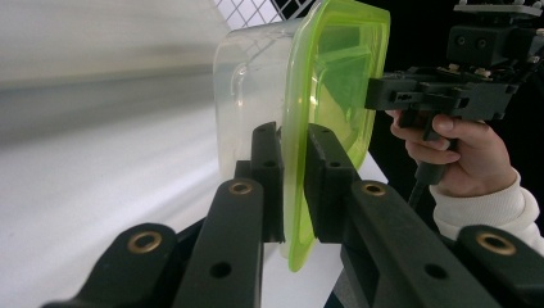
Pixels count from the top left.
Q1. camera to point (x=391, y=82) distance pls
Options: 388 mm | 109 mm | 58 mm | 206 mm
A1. 206 mm

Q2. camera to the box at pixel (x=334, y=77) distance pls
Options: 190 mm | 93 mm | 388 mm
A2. 190 mm

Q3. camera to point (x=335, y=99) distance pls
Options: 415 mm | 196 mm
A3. 196 mm

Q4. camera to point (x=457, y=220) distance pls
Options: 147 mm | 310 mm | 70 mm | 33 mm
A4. 310 mm

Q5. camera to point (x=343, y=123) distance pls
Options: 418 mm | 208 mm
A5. 208 mm

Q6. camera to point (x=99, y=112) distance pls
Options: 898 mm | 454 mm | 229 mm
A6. 229 mm

